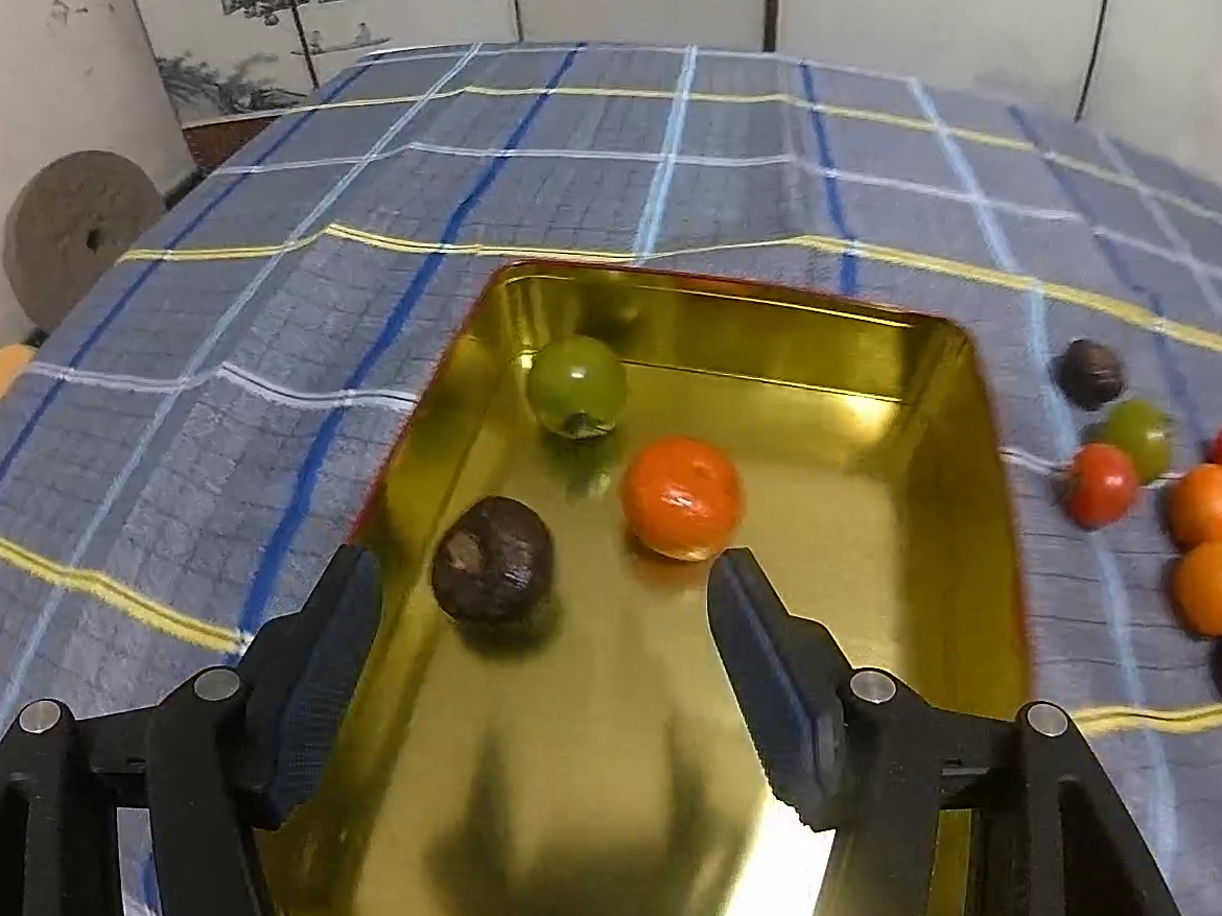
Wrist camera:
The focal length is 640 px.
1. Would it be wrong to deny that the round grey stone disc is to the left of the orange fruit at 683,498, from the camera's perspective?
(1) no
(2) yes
(2)
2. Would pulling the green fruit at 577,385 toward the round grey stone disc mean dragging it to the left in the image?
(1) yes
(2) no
(1)
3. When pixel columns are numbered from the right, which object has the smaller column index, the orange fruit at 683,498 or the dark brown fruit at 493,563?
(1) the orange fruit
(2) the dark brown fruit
(1)
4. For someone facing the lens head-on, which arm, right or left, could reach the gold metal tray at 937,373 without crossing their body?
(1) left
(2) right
(1)
